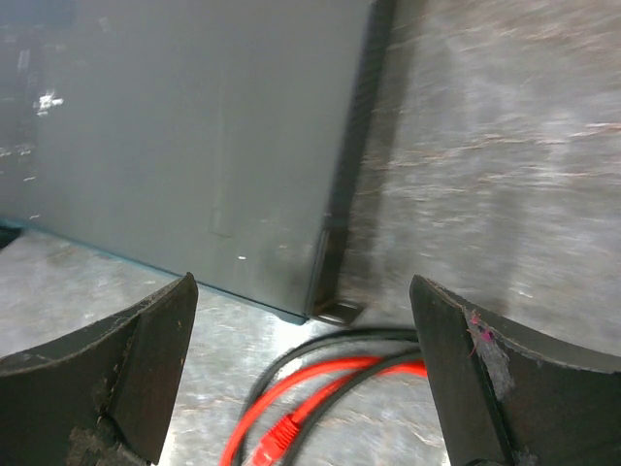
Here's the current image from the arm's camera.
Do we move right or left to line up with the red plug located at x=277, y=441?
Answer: left
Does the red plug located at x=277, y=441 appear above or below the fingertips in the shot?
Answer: below
